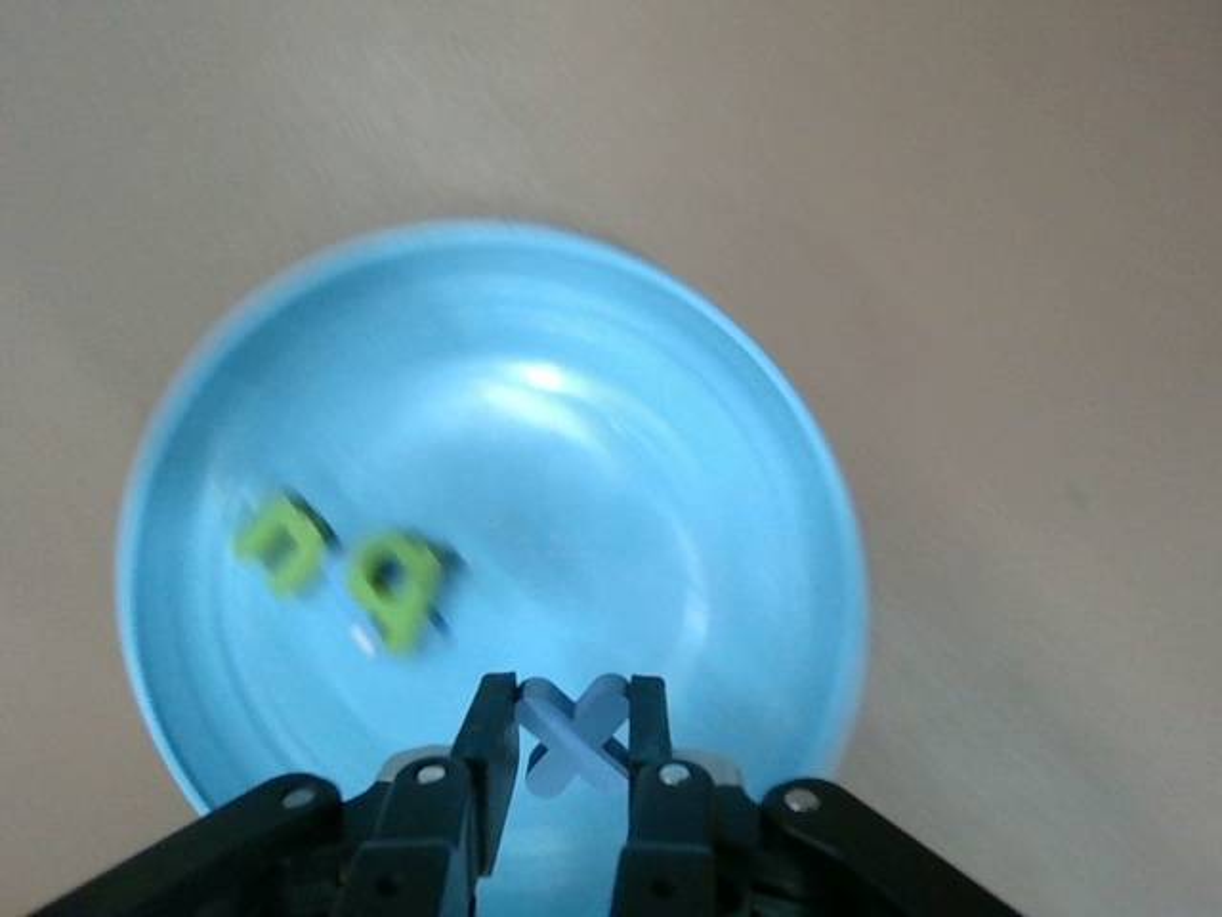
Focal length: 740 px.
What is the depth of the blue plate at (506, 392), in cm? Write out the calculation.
Actual size ≈ 19.3 cm
Edges: (122, 524), (849, 499)
Apparent size = √((849 - 122)² + (524 - 499)²) = 727 px
Depth = focal length · actual size / apparent size = 740 · 19.3 / 727 = 19.6 cm
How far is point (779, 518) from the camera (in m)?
0.20
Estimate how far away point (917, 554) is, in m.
0.22
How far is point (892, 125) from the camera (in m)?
0.21
